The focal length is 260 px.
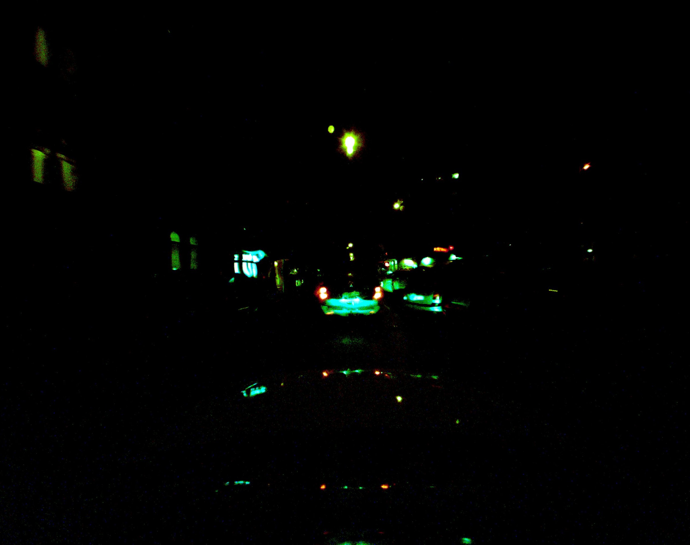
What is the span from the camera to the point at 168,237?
1145 centimetres

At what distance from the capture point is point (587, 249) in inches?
536

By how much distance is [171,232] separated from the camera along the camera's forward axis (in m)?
11.6

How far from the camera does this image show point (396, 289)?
45.6 feet

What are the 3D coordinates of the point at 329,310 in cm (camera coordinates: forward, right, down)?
(751, -60, 112)

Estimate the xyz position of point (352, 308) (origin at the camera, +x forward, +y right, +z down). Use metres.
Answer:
(7.51, 0.09, 1.09)

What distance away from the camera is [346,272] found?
7.67 metres

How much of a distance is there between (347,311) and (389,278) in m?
9.49

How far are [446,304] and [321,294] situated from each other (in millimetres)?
3529

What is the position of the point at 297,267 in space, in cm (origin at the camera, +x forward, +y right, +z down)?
(5251, -1068, -81)

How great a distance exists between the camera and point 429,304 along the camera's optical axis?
25.2ft

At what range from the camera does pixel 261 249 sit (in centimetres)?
2312

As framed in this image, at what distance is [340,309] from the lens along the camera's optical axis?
7477mm

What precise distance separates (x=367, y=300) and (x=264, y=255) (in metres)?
15.7

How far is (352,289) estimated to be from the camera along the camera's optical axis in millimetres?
7586
